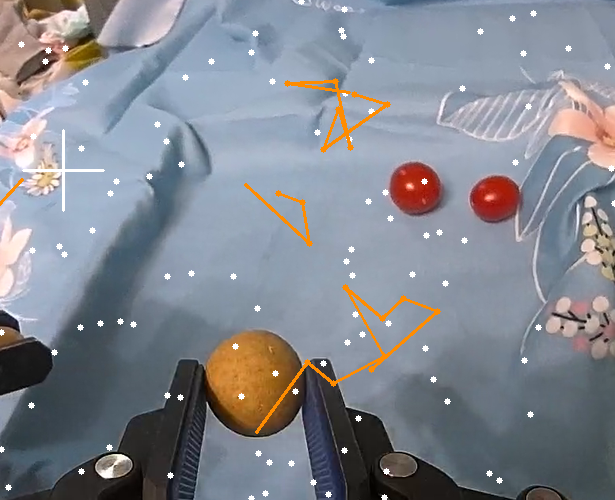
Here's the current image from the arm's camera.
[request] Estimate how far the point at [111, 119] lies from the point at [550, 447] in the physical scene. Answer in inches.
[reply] 18.1 inches.
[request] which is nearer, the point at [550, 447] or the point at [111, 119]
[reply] The point at [550, 447].
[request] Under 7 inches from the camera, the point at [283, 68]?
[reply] No.
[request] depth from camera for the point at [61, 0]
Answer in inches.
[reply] 42.0 inches.
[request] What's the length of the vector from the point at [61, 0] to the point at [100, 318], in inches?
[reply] 47.1 inches.
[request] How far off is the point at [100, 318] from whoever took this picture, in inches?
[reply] 10.5 inches.
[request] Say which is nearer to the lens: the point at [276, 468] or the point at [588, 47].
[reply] The point at [276, 468].
